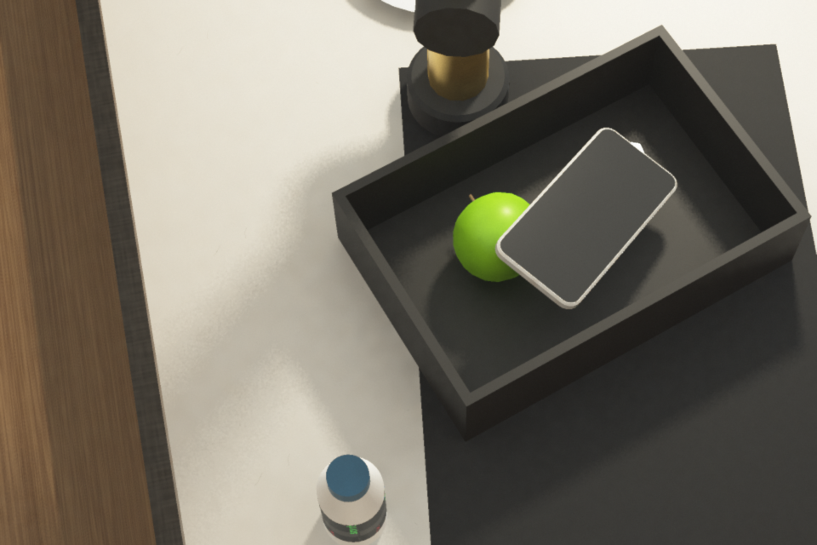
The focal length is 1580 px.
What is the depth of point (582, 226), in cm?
118.8
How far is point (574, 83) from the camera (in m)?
1.241
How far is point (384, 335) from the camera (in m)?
1.225
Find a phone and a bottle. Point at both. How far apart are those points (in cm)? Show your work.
Phone: at (585, 218), depth ≈ 119.2 cm
Bottle: at (352, 501), depth ≈ 108.0 cm
Gap across the image ≈ 26.2 cm
Depth gap = 119.2 - 108.0 = 11.2 cm
Total distance = √(gap across the image² + depth gap²) = √(26.2² + 11.2²) = 28.5 cm
